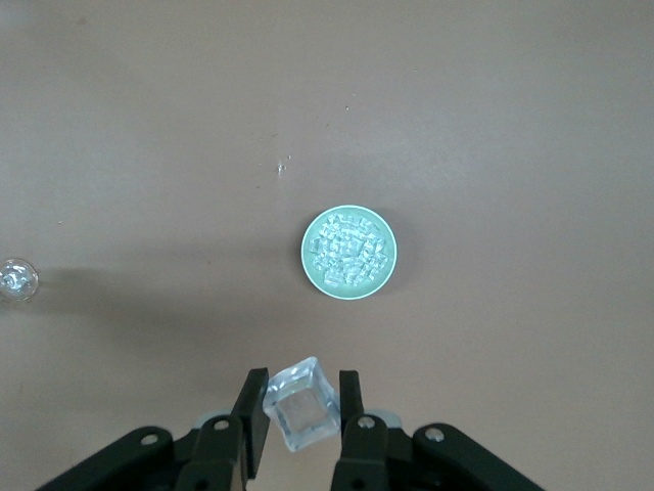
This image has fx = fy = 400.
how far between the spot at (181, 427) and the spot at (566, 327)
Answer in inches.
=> About 25.4 inches
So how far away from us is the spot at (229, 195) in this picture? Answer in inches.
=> About 23.9 inches
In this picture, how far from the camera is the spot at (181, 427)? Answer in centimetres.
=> About 66.0 centimetres
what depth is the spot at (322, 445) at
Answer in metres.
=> About 0.655 metres
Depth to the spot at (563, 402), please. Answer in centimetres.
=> About 63.1 centimetres
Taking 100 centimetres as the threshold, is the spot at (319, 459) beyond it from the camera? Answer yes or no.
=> No
